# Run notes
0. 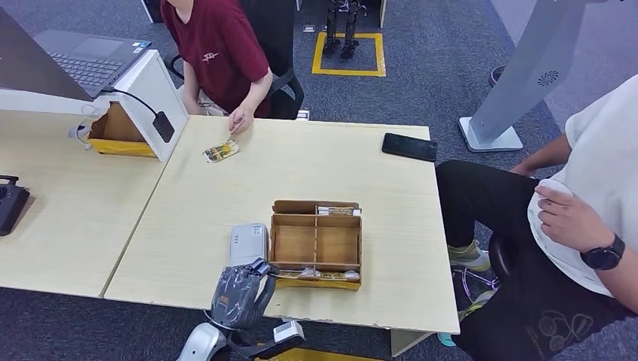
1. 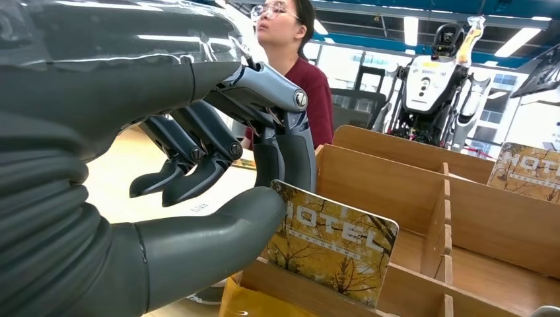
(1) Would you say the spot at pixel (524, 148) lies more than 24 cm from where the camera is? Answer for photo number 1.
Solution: Nope
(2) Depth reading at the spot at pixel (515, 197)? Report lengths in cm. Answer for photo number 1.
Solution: 17.8
